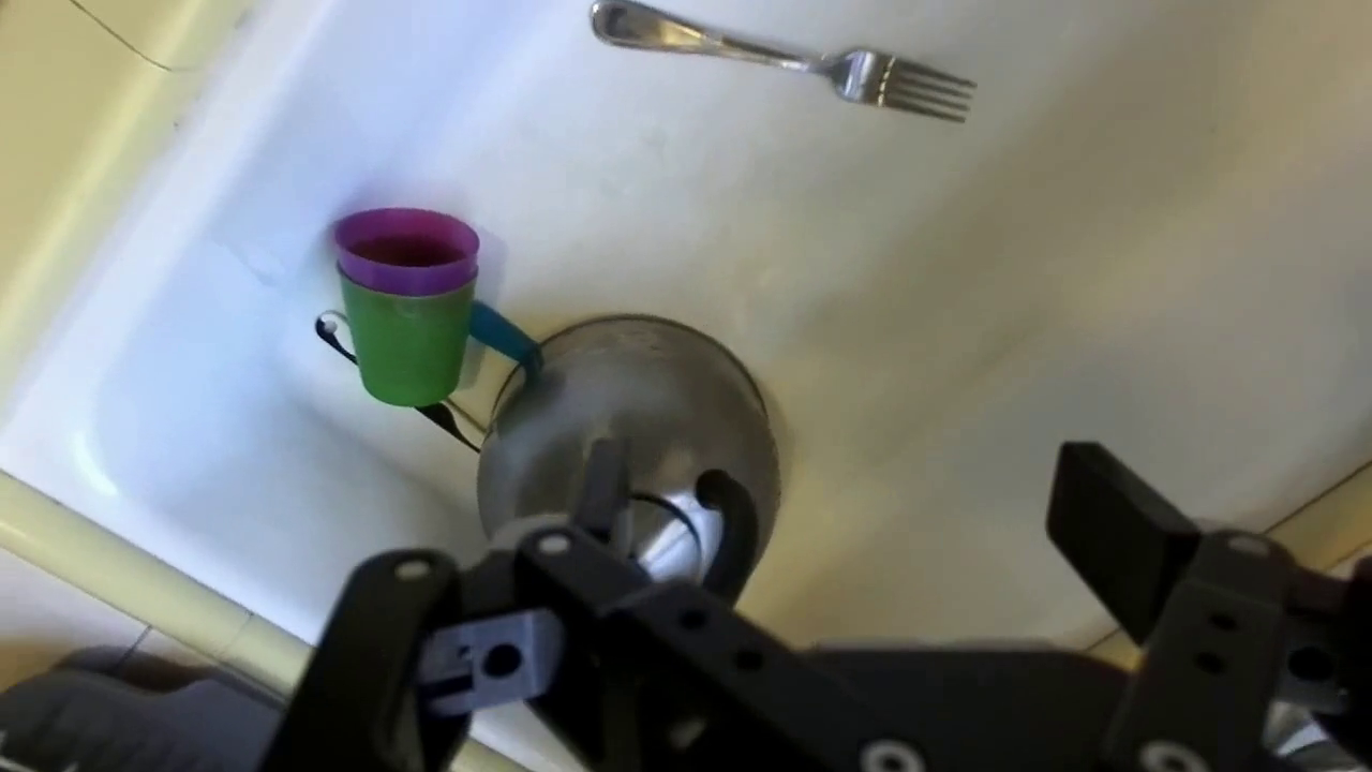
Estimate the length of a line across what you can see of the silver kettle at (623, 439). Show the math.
Real span ≈ 18.0 cm
Edges: (496, 405), (779, 481)
Span in the image = sqrt((779 - 496)^2 + (481 - 405)^2) = 293 px
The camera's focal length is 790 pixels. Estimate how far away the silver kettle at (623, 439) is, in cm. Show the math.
Distance from the camera = focal length * real span / span in the image = 790 * 18.0 / 293 = 48.5 cm
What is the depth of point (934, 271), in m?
0.491
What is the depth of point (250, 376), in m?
0.491
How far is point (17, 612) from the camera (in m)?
0.393
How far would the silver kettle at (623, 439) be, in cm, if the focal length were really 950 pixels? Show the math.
Distance from the camera = focal length * real span / span in the image = 950 * 18.0 / 293 = 58.4 cm
